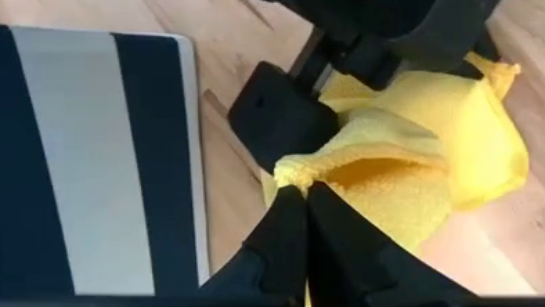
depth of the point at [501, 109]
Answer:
0.239 metres
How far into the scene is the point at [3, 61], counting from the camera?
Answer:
0.196 metres
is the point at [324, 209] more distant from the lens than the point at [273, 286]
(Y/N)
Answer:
Y
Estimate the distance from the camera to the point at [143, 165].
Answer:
0.289 metres
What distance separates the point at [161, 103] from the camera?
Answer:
0.301 metres
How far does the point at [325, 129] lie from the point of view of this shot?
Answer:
0.185 metres
